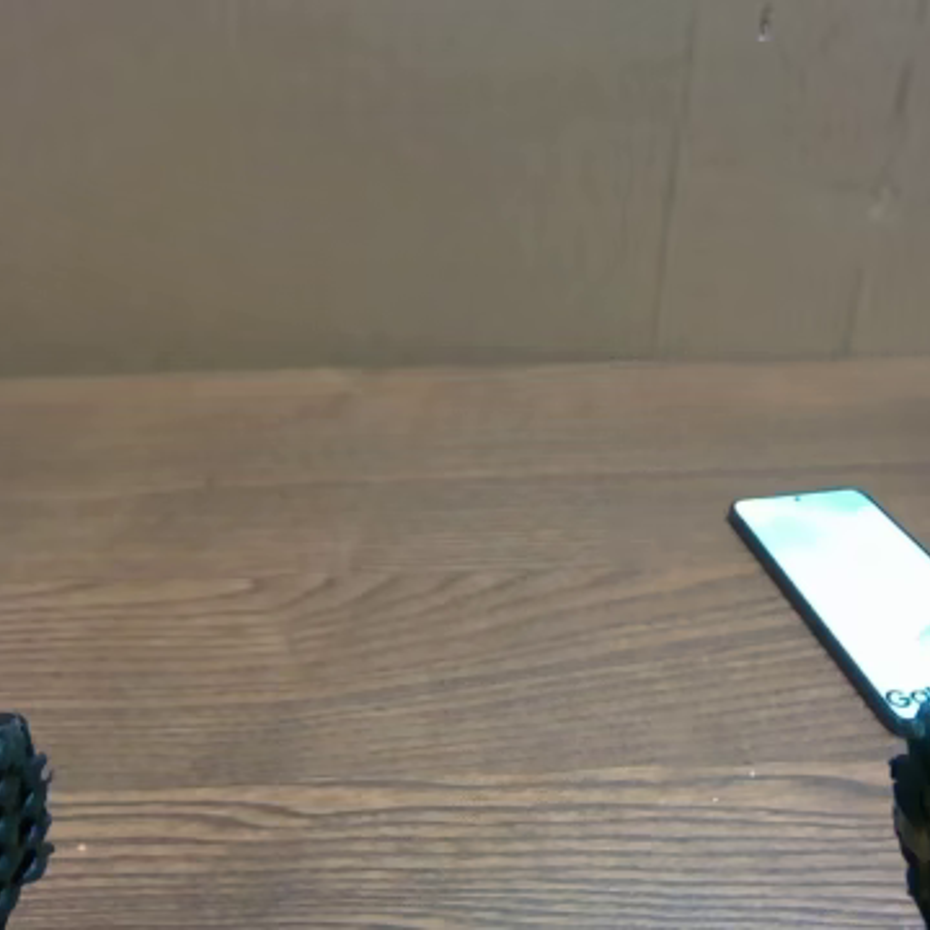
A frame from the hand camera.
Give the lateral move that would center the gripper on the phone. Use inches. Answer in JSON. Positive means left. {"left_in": -7.7}
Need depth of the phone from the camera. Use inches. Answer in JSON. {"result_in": 13.6}
